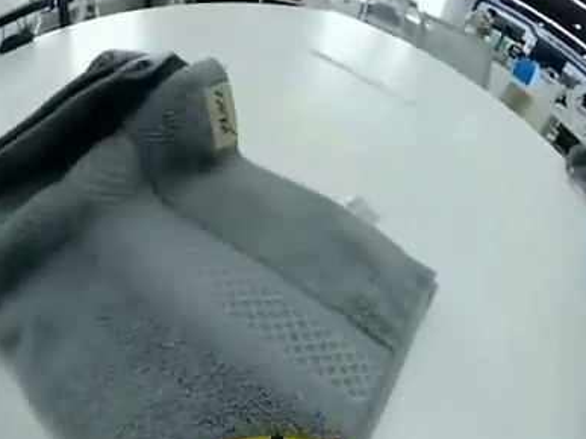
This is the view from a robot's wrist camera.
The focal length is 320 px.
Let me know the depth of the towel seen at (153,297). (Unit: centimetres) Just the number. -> 12.7
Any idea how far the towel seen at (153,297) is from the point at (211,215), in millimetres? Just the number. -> 54
